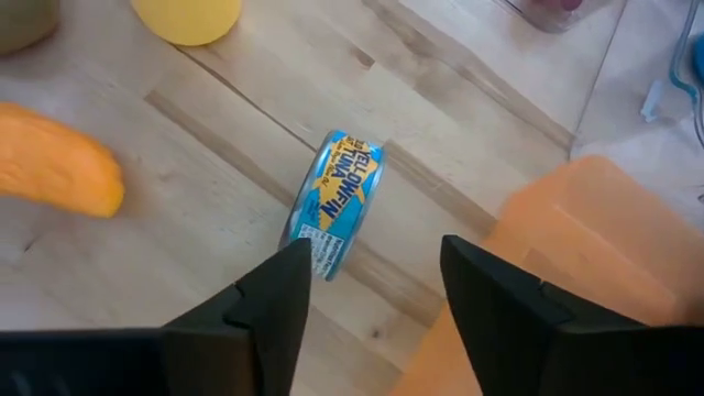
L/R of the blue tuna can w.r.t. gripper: left
